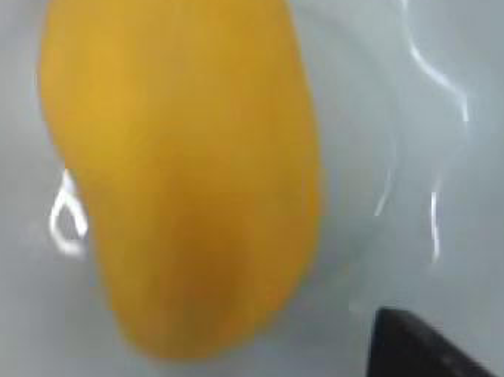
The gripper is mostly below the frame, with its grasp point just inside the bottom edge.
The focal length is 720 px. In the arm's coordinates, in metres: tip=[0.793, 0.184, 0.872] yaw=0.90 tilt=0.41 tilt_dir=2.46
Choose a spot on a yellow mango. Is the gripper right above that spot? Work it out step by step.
Yellow mango: at (175, 95)
Going straight down, the gripper lands at: (169, 322)
Error right in the image ~ 0.000 m
Error up in the image ~ 0.047 m
Image right, in the arm's axes = (cos(yaw), sin(yaw)) = (cos(0.90), sin(0.90)) = (0.622, 0.783)
Image up, in the arm's axes = (-sin(yaw), cos(yaw)) = (-0.783, 0.622)
Move = error right * image right + error up * image up = 0.000 * (0.622, 0.783) + 0.047 * (-0.783, 0.622) = (-0.037, 0.029) m
Target = tip + move = (0.793, 0.184) + (-0.037, 0.029) = (0.756, 0.213) m
Length of the move = sqrt((-0.037)**2 + 0.029**2) = 0.047 m
Lined up (within 0.02 m)? 0.047 >= 0.02, so no
